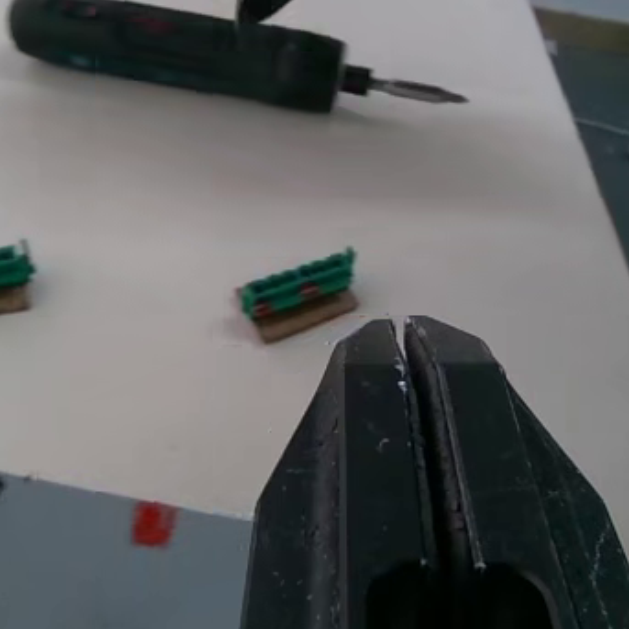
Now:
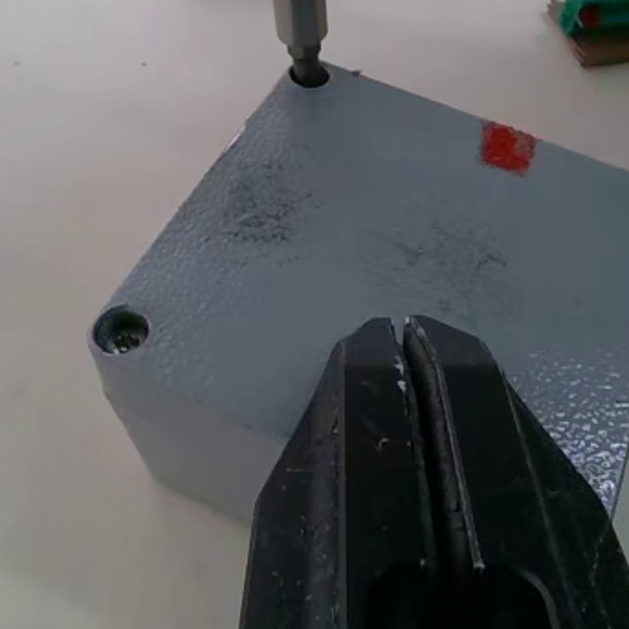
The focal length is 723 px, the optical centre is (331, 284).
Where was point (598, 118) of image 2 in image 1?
[282, 389]
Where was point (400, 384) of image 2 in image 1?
on the gripper
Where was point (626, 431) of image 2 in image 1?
out of view
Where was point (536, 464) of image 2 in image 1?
on the gripper
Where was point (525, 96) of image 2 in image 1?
[220, 381]
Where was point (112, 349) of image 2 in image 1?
out of view
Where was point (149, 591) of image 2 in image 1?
out of view
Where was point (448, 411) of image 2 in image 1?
on the gripper
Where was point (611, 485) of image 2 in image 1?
out of view
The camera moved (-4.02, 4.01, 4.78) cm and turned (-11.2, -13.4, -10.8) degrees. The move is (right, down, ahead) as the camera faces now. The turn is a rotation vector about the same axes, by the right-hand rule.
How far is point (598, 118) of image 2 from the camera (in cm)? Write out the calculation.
Match in image 1: (282, 389)
Lens distortion: small
Corrected for the turn = (282, 389) rotated by (11.2, 13.4, 10.8) degrees = (446, 252)
Shift in x = 446 - 598 = -152 px
Pixels from centre = 446 - 331 = 115 px
Depth = (focal length · move right - pixels from centre · move ahead) / shift = (723 · (-4.02) - 115 · 4.78) / (-152) = (-2906.46 - 549.7) / (-152) = -3456.16 / (-152) = 22.7 cm
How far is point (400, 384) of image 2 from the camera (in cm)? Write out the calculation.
Match in image 1: it moves with the camera, so can't triangulate
Depth ≈ 7.9 cm
